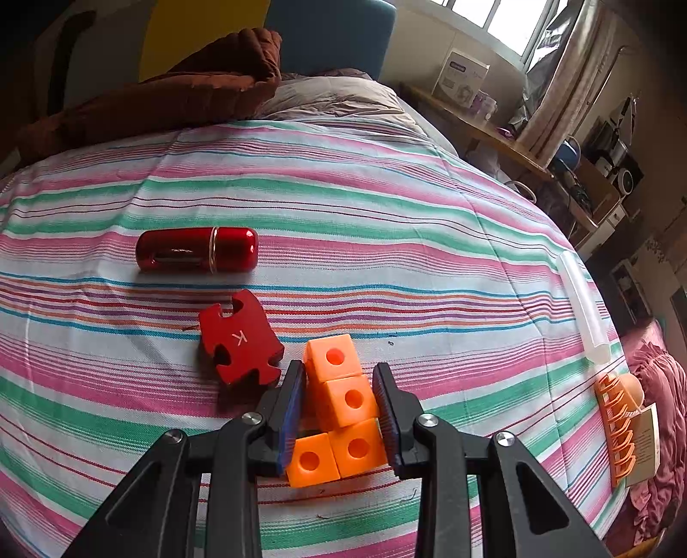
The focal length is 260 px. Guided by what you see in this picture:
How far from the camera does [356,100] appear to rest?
1.205 ft

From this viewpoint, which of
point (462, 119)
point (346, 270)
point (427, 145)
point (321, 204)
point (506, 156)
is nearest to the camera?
point (346, 270)

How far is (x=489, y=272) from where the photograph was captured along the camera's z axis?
8.11 inches

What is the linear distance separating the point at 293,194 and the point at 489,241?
0.645ft

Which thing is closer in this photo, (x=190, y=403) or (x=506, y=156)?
(x=190, y=403)

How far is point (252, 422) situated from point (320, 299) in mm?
85

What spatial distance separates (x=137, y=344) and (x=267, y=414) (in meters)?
0.084

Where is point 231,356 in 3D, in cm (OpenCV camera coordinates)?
(-4.6, 2.4, 10.5)

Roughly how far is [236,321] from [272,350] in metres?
0.022

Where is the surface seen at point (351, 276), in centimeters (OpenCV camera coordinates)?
(0.8, -1.5, 16.4)

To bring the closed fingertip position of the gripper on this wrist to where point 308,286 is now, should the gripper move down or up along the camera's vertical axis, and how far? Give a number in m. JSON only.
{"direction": "up", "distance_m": 0.044}

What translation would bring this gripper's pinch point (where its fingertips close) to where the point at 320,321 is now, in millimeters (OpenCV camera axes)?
(-11, -25, 13)

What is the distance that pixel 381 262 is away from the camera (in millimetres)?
176

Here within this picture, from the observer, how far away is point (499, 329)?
0.561 ft

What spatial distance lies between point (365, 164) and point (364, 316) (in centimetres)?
18.0

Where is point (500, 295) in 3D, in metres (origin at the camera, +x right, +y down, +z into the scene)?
(0.137, -0.004, 0.193)

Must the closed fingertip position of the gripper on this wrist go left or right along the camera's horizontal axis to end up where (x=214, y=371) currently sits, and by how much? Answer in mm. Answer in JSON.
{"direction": "left", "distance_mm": 60}

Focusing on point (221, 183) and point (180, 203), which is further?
point (221, 183)

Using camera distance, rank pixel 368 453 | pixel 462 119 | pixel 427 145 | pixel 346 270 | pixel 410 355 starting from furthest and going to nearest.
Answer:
pixel 462 119, pixel 427 145, pixel 346 270, pixel 410 355, pixel 368 453

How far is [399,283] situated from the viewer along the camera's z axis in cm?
17.0

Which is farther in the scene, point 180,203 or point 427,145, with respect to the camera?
point 427,145

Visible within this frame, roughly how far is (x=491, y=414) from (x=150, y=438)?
18.4 cm

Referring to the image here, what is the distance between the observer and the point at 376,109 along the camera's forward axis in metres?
0.362

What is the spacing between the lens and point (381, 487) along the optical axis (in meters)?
0.098

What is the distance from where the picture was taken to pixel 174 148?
7.72 inches

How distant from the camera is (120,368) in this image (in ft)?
0.313

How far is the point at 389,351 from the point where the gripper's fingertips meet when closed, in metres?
0.031
